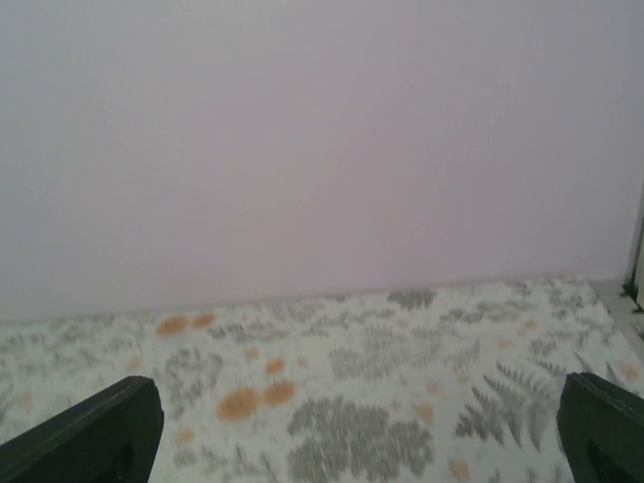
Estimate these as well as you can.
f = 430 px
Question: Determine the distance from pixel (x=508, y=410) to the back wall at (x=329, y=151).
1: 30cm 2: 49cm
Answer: 1

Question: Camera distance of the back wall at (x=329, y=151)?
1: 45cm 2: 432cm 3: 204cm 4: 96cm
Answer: 1

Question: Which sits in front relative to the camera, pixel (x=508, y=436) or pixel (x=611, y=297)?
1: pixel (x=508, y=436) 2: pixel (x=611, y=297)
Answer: 1

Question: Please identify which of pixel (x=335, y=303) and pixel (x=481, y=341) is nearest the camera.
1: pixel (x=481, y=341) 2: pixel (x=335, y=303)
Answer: 1

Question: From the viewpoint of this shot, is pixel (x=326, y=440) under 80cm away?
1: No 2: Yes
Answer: 2

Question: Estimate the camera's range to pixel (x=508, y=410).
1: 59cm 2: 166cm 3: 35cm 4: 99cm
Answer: 3

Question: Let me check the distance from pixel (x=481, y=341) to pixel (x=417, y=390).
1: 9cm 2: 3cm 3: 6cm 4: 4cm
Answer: 1

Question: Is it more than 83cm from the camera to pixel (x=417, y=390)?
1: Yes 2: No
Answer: 2

